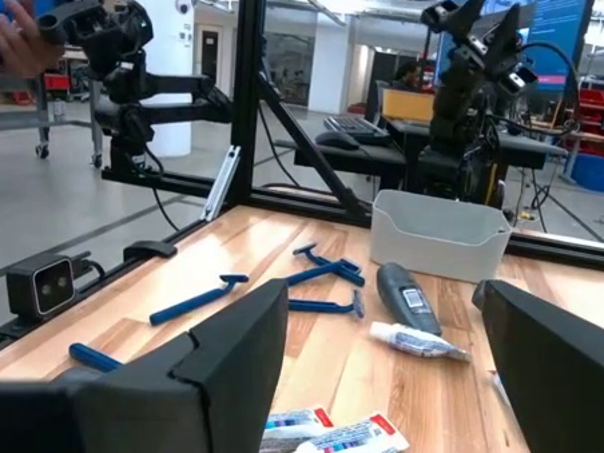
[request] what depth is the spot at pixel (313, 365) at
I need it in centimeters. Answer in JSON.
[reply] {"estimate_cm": 39.3}
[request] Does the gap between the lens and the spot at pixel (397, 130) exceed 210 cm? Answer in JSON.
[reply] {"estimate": false}
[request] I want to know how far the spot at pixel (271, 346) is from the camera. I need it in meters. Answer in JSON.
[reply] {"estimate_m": 0.090}
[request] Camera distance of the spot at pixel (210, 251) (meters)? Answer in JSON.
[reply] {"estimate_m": 0.609}
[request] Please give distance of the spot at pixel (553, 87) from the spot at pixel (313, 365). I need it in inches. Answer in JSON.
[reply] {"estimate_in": 35.6}
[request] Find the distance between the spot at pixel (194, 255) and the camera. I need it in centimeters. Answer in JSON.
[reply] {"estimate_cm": 59.0}
